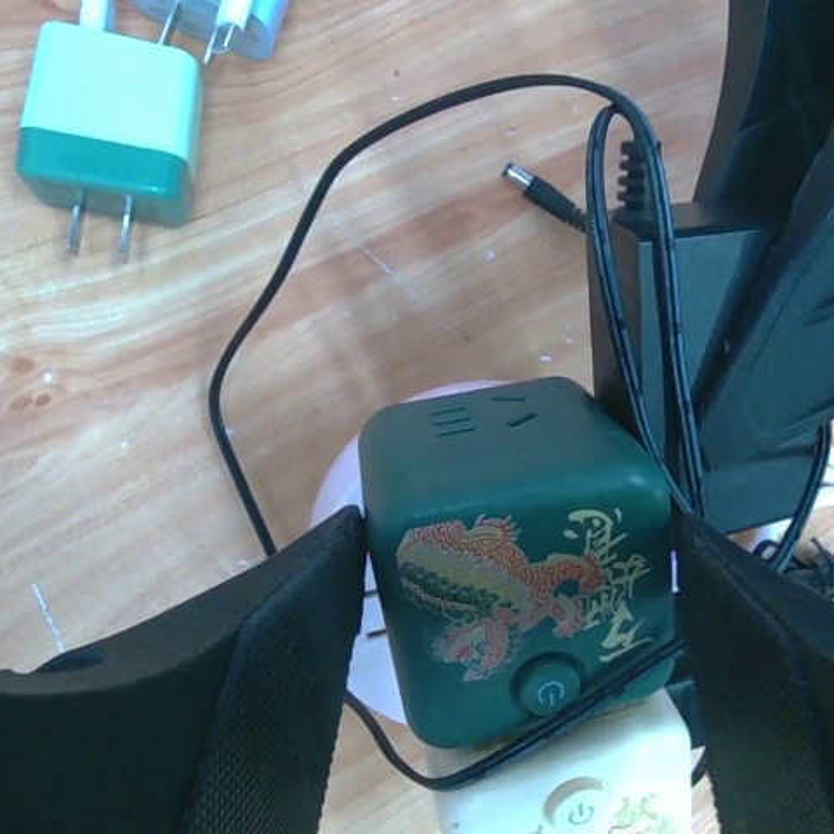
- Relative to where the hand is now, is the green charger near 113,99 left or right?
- left
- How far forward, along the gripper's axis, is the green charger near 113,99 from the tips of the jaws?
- around 4.4 inches
